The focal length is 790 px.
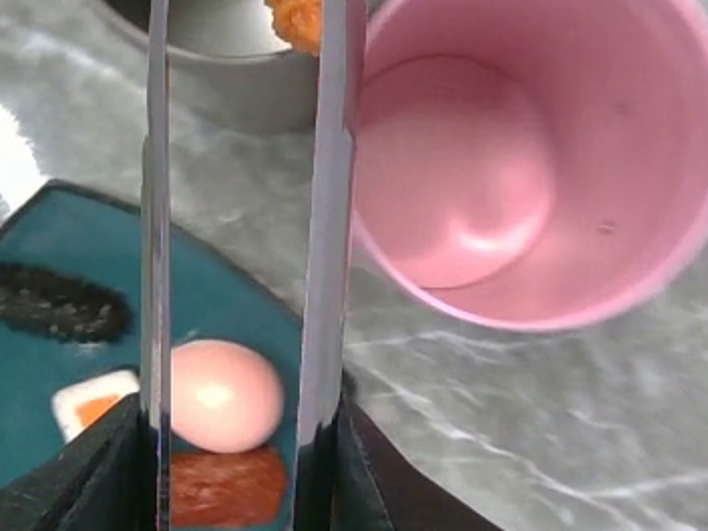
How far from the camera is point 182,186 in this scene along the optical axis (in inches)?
14.42

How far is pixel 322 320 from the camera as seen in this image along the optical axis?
0.409 ft

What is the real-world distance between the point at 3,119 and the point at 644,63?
27.4 cm

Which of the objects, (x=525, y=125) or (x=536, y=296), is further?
(x=525, y=125)

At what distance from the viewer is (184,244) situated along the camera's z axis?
349 millimetres

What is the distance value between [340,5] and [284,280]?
0.24 metres

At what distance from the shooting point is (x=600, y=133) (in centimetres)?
30.9

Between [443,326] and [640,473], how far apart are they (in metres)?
0.12

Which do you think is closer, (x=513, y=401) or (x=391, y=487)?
(x=391, y=487)

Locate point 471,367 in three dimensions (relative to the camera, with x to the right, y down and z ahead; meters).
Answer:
(0.054, 0.048, 0.378)

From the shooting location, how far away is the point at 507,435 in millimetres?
380

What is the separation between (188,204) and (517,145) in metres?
0.15

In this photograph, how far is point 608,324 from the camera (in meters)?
0.38

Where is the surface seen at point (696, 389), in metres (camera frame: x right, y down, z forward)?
(0.159, 0.058, 0.384)

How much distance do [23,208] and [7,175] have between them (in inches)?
1.25

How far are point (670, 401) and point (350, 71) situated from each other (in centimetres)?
30.0

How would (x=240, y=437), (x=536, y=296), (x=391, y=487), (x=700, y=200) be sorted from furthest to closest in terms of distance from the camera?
(x=240, y=437)
(x=536, y=296)
(x=700, y=200)
(x=391, y=487)

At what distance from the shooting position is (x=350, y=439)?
0.387 feet

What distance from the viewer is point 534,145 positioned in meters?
0.37

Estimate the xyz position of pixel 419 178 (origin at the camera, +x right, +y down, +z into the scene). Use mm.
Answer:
(29, -39, 367)

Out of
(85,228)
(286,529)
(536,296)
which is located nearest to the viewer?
(536,296)

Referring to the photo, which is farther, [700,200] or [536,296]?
[536,296]

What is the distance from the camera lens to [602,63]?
27.4cm
